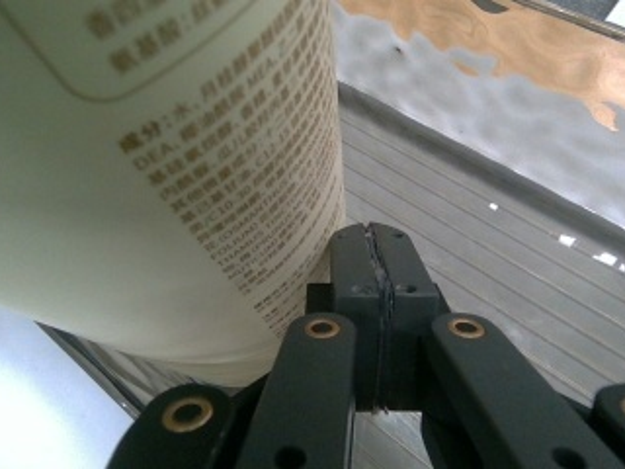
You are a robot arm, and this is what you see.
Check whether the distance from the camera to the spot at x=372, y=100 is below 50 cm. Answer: Yep
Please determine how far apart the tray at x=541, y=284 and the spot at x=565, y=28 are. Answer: 9.0 cm
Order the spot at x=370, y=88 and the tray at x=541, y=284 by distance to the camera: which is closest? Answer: The tray at x=541, y=284
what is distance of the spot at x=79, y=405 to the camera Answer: 16.0 cm
